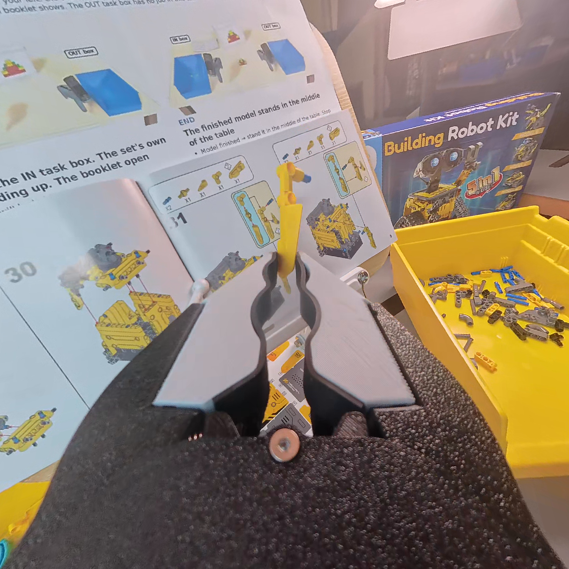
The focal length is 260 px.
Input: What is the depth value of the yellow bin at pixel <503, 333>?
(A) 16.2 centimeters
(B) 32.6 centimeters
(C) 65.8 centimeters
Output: B
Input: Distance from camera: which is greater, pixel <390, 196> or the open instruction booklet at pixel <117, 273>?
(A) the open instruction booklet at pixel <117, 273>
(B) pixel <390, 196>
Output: B
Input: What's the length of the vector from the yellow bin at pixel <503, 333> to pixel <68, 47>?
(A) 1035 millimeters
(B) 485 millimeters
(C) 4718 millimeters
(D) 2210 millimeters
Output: B
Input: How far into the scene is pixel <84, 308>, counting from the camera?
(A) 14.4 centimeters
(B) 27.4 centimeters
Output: A
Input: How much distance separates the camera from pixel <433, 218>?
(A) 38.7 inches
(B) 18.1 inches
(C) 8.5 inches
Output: B
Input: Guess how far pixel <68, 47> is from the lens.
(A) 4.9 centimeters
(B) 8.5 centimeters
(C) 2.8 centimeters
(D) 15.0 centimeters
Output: D
